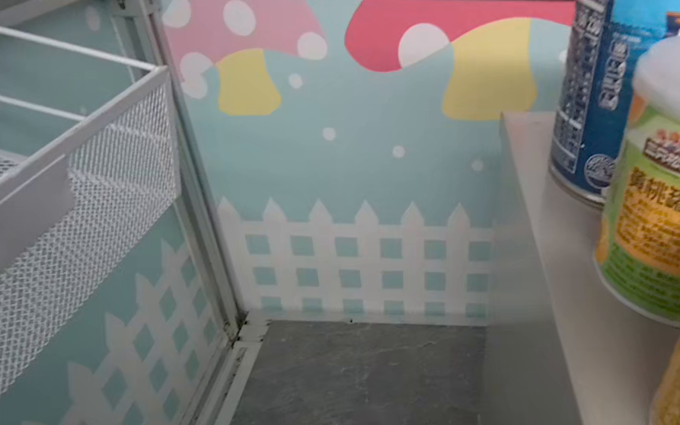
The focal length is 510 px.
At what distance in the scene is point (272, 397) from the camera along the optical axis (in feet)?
2.06

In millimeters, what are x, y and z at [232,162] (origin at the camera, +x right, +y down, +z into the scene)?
(-122, -53, 678)

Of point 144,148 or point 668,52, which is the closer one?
point 668,52

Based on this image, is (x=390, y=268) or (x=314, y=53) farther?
(x=390, y=268)

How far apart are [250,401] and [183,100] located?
33.5 centimetres

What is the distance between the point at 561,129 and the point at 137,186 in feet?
0.79

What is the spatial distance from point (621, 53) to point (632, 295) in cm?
10.3

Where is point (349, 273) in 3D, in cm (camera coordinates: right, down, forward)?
(1.9, 8.1, 72.5)

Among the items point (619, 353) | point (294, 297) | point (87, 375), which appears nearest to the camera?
point (619, 353)

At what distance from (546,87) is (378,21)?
0.632 ft

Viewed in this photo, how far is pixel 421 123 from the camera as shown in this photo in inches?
23.66

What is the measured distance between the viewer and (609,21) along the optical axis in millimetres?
219

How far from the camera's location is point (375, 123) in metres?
0.61

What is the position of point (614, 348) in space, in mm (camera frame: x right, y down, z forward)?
(107, 49, 178)

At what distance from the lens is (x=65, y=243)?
270 mm

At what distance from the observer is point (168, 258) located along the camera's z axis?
67.0 centimetres

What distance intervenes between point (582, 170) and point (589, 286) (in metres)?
0.07

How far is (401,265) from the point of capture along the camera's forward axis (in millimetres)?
702

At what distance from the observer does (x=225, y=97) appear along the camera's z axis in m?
0.64

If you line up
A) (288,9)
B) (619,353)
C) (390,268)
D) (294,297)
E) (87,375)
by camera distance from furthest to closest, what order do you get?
(294,297) > (390,268) > (288,9) > (87,375) > (619,353)

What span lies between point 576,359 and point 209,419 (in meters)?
0.55

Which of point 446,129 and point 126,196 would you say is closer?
point 126,196

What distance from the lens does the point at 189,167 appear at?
658 millimetres
